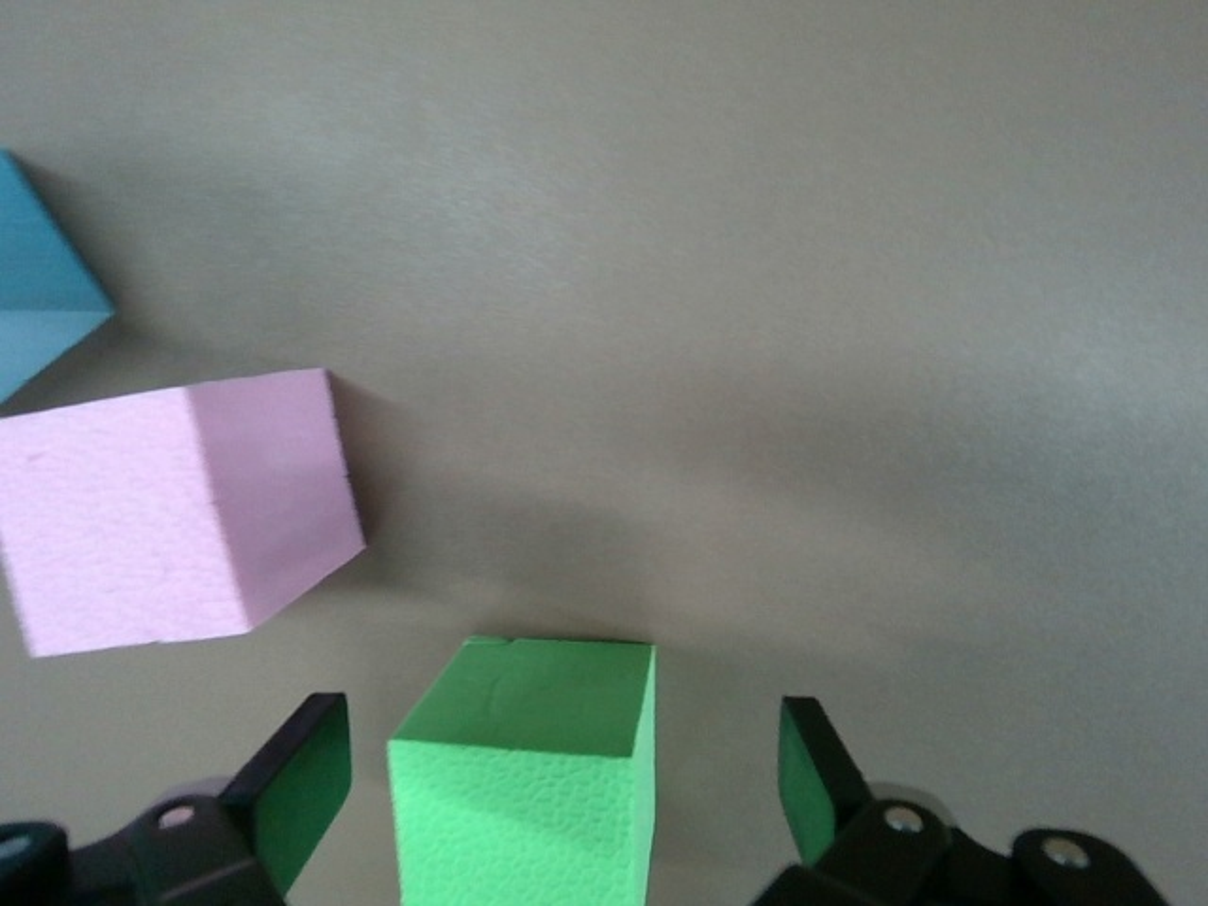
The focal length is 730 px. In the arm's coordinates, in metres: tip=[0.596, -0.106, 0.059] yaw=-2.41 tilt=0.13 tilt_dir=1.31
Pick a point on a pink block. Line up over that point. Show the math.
Pink block: at (180, 510)
Going straight down, the gripper lands at: (600, 627)
Error right in the picture ≈ -0.088 m
Error up in the picture ≈ 0.051 m
Picture right, in the arm's axes = (cos(yaw), sin(yaw)) = (cos(-2.41), sin(-2.41)) = (-0.744, -0.668)
Picture up, in the arm's axes = (-sin(yaw), cos(yaw)) = (0.668, -0.744)
Move = error right × picture right + error up × picture up = -0.088 × (-0.744, -0.668) + 0.051 × (0.668, -0.744) = (0.100, 0.021) m
Goal = tip + move = (0.596, -0.106) + (0.100, 0.021) = (0.696, -0.085) m
Distance to move = √(0.100² + 0.021²) = 0.102 m
Lined up to begin with (within 0.02 m)? 0.102 ≥ 0.02, so no
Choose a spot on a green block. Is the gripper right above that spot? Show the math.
Green block: at (531, 774)
Going straight down, the gripper lands at: (600, 627)
Error right in the picture ≈ -0.009 m
Error up in the picture ≈ -0.012 m
Picture right, in the arm's axes = (cos(yaw), sin(yaw)) = (cos(-2.41), sin(-2.41)) = (-0.744, -0.668)
Picture up, in the arm's axes = (-sin(yaw), cos(yaw)) = (0.668, -0.744)
Move = error right × picture right + error up × picture up = -0.009 × (-0.744, -0.668) + (-0.012) × (0.668, -0.744) = (-0.001, 0.015) m
Goal = tip + move = (0.596, -0.106) + (-0.001, 0.015) = (0.595, -0.091) m
Distance to move = √((-0.001)² + 0.015²) = 0.015 m
Lined up (within 0.02 m)? 0.015 < 0.02, so yes
